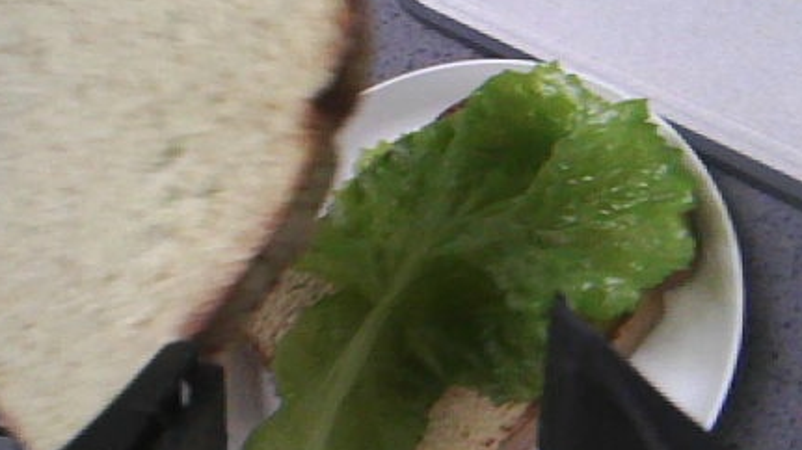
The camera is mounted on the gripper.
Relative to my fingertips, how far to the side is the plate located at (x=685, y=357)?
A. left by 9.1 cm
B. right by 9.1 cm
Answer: B
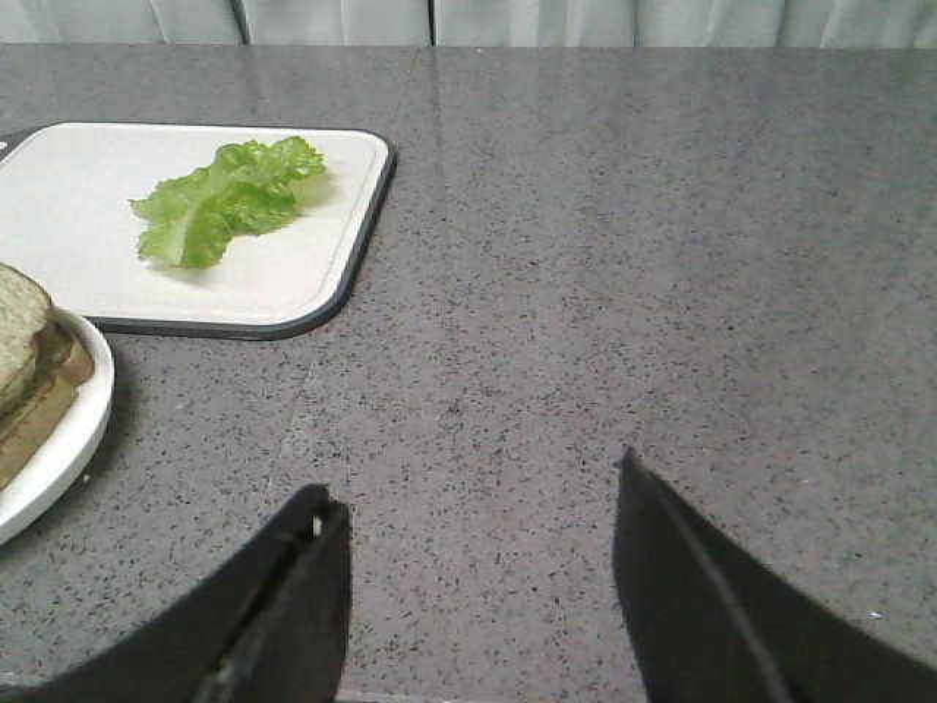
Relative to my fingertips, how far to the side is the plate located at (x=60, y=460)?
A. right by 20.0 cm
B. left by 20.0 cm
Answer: B
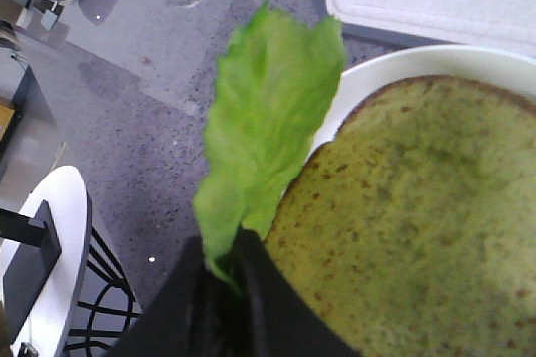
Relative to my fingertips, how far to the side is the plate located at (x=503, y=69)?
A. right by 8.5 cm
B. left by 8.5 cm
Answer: A
